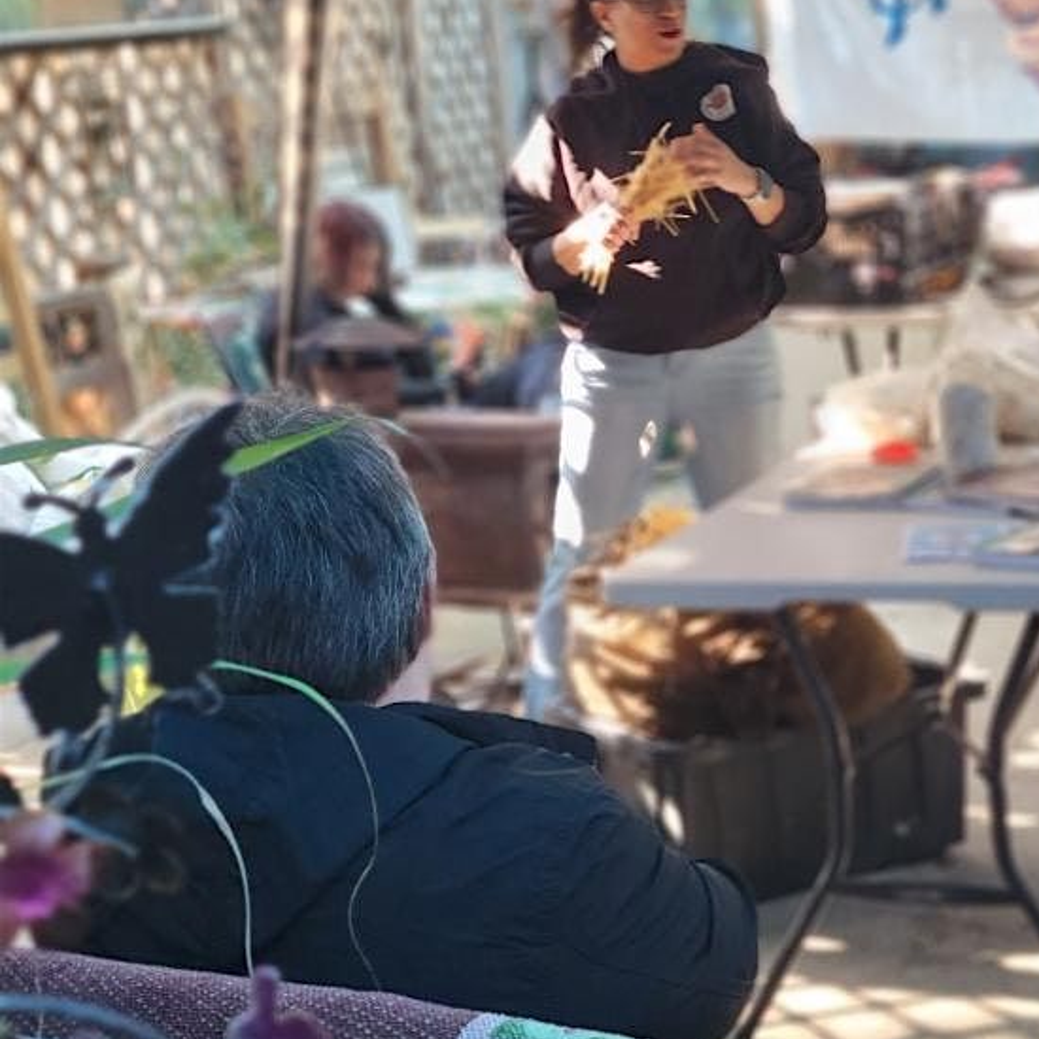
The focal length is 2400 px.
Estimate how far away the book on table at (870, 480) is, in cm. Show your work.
Edges: (784, 489), (939, 481)
Real size ≈ 25.7 cm
Apparent size = √((939 − 784)² + (489 − 481)²) = 155 px
Depth = focal length × real size / apparent size = 2400 × 25.7 / 155 = 397.9 cm
